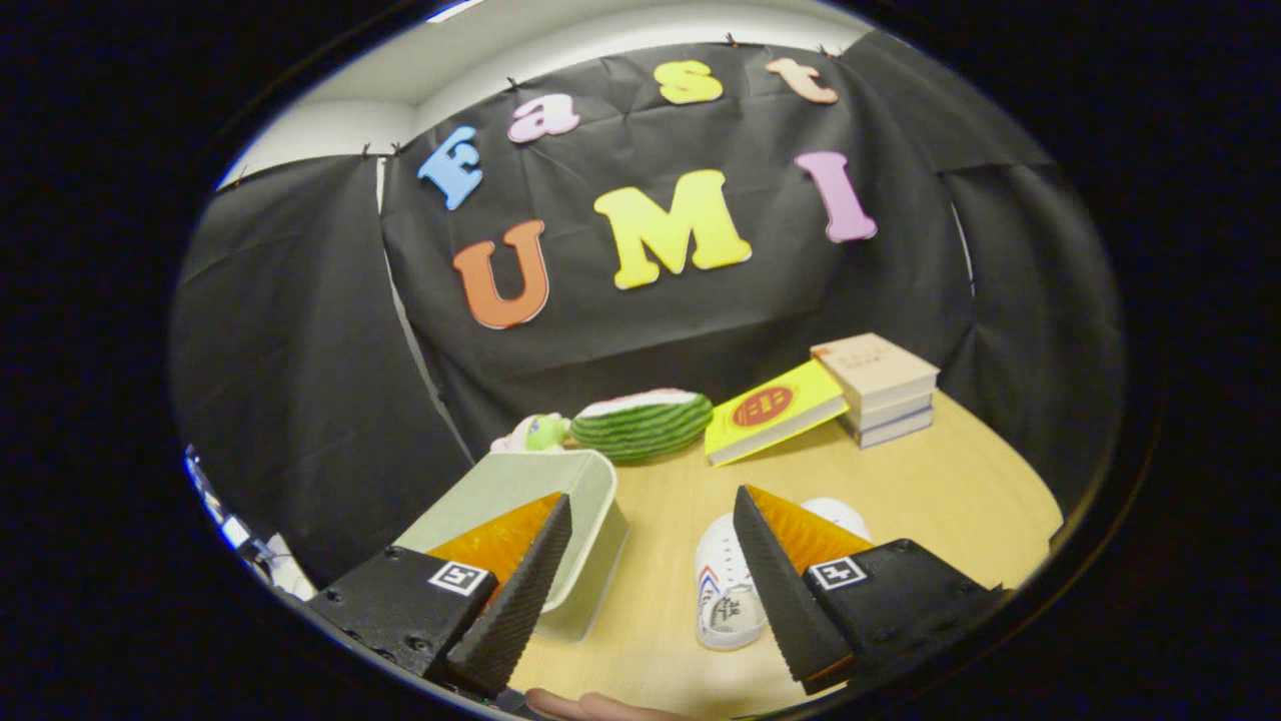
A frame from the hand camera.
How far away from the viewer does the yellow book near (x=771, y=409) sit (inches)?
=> Its depth is about 22.4 inches.
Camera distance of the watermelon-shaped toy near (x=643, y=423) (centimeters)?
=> 59.6 centimeters.
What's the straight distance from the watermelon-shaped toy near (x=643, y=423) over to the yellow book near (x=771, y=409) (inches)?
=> Somewhere around 9.6 inches.
